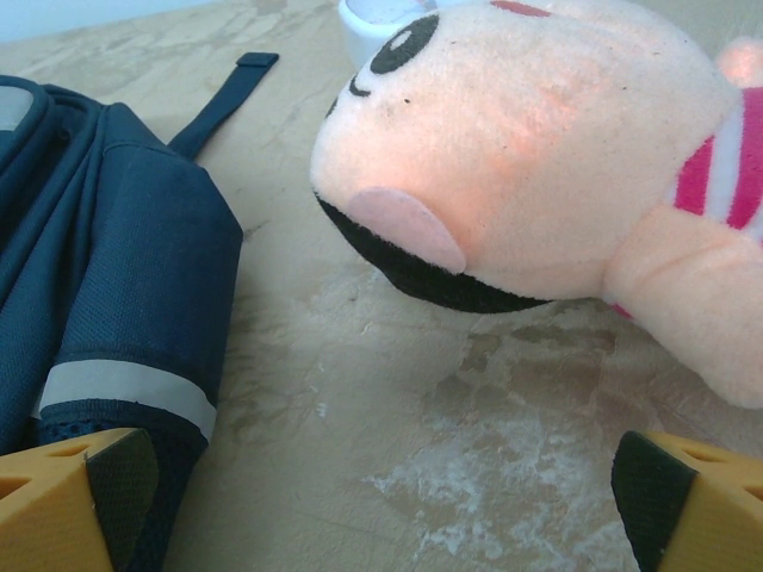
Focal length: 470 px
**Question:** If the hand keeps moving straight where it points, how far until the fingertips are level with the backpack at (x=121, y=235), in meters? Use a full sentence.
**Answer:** The remaining forward travel before the fingers are even with the backpack at (x=121, y=235) is 0.063 meters.

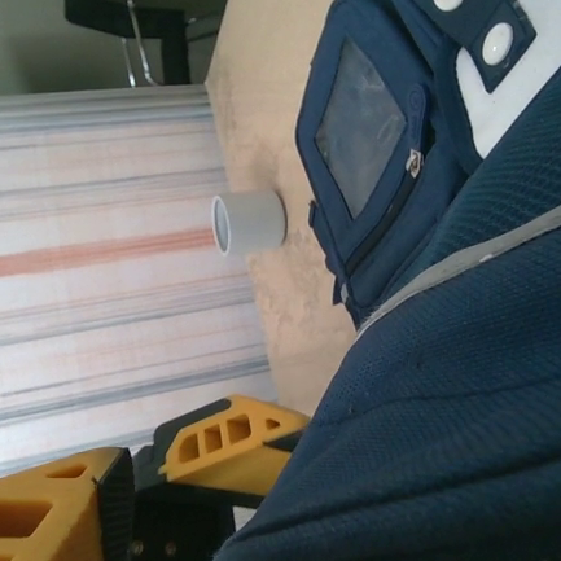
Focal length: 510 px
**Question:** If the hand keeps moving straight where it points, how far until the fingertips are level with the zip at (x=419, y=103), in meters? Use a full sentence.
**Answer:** The remaining forward travel before the fingers are even with the zip at (x=419, y=103) is 0.185 meters.

